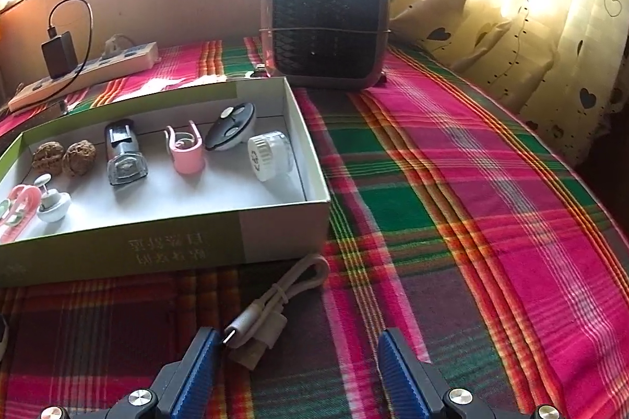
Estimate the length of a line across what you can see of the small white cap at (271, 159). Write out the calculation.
True size ~ 2.5 cm
Endpoints: (265, 133), (275, 176)
Size in the image = sqrt((275 - 265)**2 + (176 - 133)**2) = 44 px
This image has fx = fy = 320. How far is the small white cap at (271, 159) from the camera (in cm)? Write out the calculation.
Distance = focal length * true size / size in the image = 320 * 2.5 / 44 = 18.2 cm
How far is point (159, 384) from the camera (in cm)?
8.1
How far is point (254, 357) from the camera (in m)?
0.122
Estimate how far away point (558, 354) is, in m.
0.119
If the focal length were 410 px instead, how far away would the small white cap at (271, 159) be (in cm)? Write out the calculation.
Distance = focal length * true size / size in the image = 410 * 2.5 / 44 = 23.3 cm
